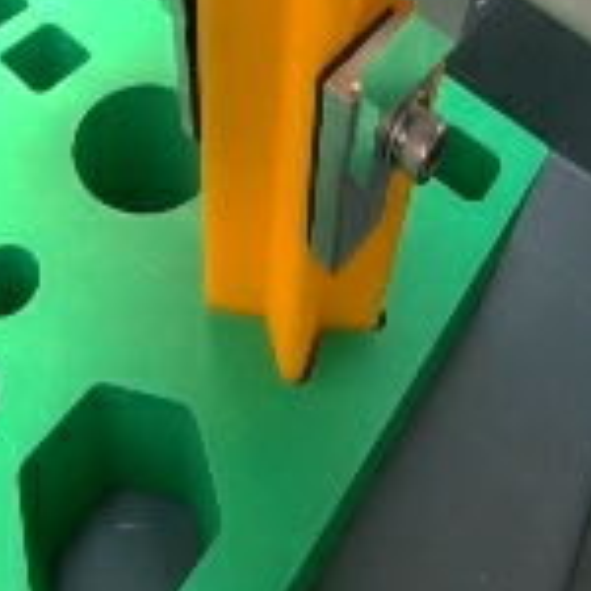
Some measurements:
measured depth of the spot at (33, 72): 24.5 centimeters
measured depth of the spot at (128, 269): 18.7 centimeters
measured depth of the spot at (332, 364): 18.0 centimeters
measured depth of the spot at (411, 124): 10.9 centimeters
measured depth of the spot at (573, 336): 26.3 centimeters
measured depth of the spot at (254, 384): 17.4 centimeters
